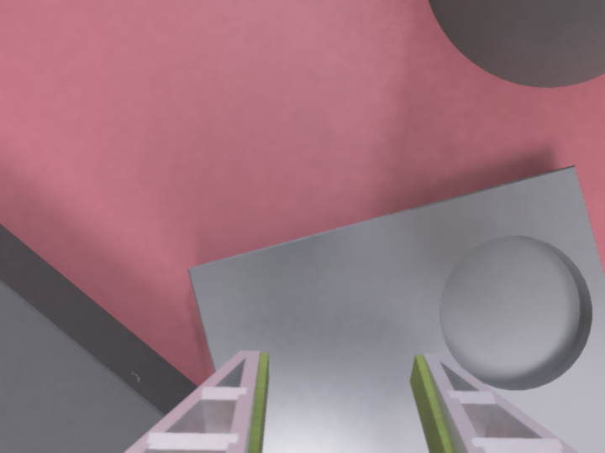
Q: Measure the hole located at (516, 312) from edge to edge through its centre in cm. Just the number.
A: 4.3
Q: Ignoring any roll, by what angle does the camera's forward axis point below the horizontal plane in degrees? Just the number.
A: 88
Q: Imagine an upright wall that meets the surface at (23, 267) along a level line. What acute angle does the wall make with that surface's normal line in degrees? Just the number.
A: 90
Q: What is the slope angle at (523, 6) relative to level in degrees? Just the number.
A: 89
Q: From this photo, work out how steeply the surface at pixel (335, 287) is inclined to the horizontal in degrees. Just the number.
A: 0
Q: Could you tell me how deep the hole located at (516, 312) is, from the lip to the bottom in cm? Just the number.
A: 0.5
